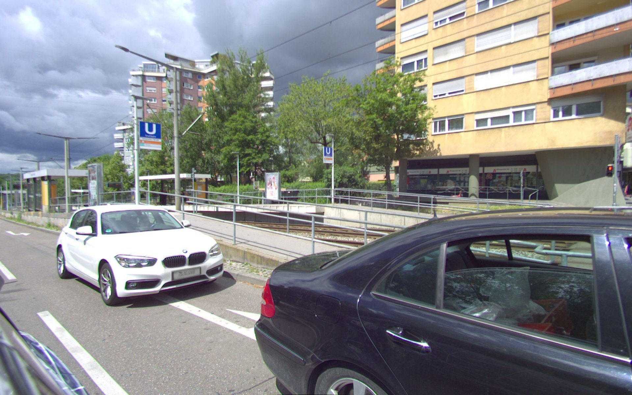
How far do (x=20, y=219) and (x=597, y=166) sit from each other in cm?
4604

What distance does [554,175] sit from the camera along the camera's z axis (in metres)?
22.0

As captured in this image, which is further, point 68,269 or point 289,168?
point 289,168

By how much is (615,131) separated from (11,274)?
89.5 feet

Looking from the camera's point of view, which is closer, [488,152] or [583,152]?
[583,152]

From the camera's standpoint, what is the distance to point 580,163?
69.1 feet

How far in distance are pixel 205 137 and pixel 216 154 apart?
13.2 feet

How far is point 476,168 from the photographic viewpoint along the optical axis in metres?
25.2

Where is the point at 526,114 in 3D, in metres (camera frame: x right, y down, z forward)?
(14.66, -5.43, 22.40)

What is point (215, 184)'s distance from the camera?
5639 centimetres

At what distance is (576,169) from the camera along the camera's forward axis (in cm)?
2119

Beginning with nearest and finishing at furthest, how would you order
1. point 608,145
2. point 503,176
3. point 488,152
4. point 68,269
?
1. point 68,269
2. point 608,145
3. point 488,152
4. point 503,176

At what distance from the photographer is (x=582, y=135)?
19974 millimetres

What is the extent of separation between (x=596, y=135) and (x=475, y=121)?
7.08 m

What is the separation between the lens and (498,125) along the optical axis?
23.3 meters

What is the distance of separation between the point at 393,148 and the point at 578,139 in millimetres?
12321

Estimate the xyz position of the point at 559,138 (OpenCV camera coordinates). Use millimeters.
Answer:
(15727, -3556, 20771)

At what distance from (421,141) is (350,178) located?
6918mm

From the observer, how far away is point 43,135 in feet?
129

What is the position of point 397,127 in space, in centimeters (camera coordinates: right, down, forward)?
(620, -480, 2346)

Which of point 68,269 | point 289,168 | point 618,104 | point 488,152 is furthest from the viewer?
point 289,168

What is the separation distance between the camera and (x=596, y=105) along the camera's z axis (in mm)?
20410
